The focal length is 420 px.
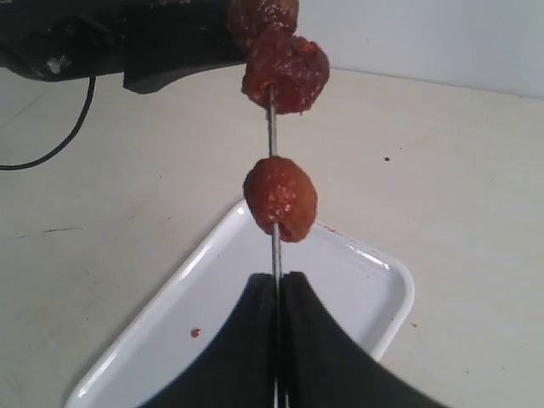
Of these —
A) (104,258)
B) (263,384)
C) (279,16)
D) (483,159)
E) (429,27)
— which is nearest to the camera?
(263,384)

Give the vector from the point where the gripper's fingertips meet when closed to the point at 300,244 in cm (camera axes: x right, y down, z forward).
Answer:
(2.5, 1.7, 25.3)

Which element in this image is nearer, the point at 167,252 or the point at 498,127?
the point at 498,127

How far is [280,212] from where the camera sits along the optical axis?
0.349 feet

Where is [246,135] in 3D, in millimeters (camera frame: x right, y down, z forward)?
(-29, -62, 502)

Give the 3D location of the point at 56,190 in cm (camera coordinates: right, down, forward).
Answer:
(-29.2, 0.5, 57.6)

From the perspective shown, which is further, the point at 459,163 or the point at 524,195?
the point at 459,163

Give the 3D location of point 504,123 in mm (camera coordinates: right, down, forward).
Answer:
(210, -57, 380)

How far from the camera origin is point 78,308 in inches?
16.71

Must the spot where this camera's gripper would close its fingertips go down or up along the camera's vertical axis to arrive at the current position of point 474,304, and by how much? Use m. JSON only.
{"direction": "down", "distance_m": 0.048}

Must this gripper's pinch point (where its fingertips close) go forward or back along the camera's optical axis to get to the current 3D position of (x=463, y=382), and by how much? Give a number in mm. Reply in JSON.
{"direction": "forward", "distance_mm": 146}

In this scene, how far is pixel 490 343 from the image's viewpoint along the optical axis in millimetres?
274

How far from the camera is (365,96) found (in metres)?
0.470

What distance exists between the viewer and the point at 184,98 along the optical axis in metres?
0.607

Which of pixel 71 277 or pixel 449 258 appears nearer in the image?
pixel 449 258

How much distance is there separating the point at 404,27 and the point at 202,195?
26.9cm

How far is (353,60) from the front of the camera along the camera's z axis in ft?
1.632

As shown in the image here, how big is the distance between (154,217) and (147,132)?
0.166 m

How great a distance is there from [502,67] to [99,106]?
574 millimetres

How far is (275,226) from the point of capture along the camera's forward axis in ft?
0.354

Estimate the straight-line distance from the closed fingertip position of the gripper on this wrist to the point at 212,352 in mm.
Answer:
44

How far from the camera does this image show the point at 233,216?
0.416m

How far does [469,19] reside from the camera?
14.24 inches

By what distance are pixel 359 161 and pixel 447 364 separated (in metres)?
0.198

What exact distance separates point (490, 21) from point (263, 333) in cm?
36.4

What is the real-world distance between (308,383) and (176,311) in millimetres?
333

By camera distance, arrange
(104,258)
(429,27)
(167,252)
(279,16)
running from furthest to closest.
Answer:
(104,258) > (167,252) > (429,27) > (279,16)
